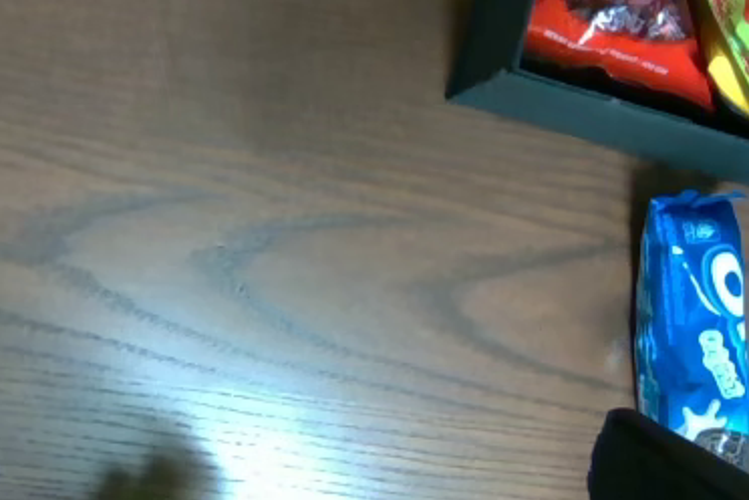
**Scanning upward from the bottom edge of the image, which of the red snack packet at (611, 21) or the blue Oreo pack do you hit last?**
the red snack packet

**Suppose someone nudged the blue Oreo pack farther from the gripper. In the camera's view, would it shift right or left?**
right

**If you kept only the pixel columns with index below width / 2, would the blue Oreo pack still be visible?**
no

